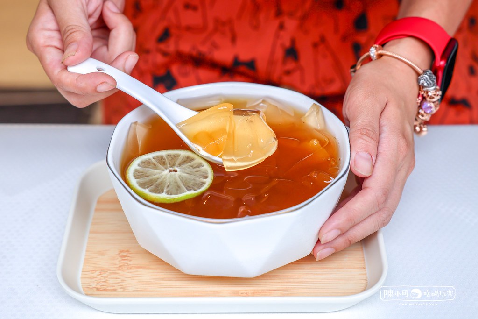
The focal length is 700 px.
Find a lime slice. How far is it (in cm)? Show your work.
Position in the image: (168, 175)
Endpoints: (125, 177), (213, 173)
Span in pixels = √((213 − 125)² + (177 − 173)²) = 88 px
True span ≈ 5.5 cm
Depth = focal length × true span / span in pixels = 700 × 5.5 / 88 = 43.8 cm
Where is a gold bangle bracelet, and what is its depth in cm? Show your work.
Position in the image: (424, 84)
Endpoints: (372, 45), (435, 111)
Span in pixels = √((435 − 372)² + (111 − 45)²) = 91 px
True span ≈ 7.0 cm
Depth = focal length × true span / span in pixels = 700 × 7.0 / 91 = 53.8 cm
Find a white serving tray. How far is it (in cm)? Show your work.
Position in the image: (191, 304)
Endpoints: (61, 246), (375, 292)
Span in pixels = √((375 − 61)² + (292 − 246)²) = 317 px
True span ≈ 19.7 cm
Depth = focal length × true span / span in pixels = 700 × 19.7 / 317 = 43.5 cm
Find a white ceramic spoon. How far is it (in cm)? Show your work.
Position in the image: (146, 99)
Endpoints: (86, 59), (221, 159)
Span in pixels = √((221 − 86)² + (159 − 59)²) = 168 px
True span ≈ 11.6 cm
Depth = focal length × true span / span in pixels = 700 × 11.6 / 168 = 48.3 cm
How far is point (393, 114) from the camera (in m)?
0.491
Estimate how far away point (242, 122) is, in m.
0.460
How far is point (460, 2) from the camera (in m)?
0.564
